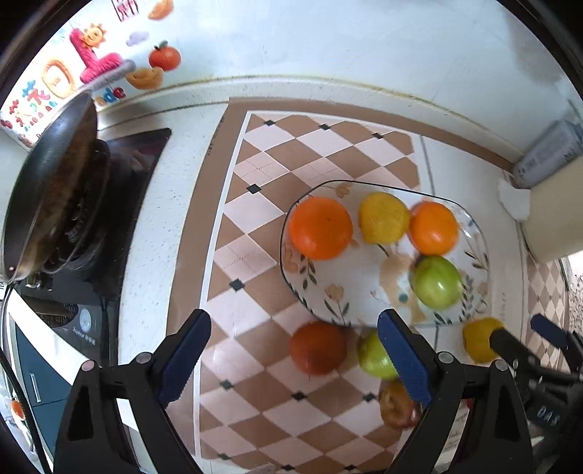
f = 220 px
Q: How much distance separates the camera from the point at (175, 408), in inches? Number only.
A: 8.0
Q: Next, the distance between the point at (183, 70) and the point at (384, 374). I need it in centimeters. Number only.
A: 50.6
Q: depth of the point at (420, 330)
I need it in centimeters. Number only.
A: 22.9
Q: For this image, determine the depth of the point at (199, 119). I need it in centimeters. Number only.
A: 31.2
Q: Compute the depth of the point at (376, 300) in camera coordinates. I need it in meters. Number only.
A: 0.230
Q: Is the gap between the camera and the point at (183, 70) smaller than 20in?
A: yes
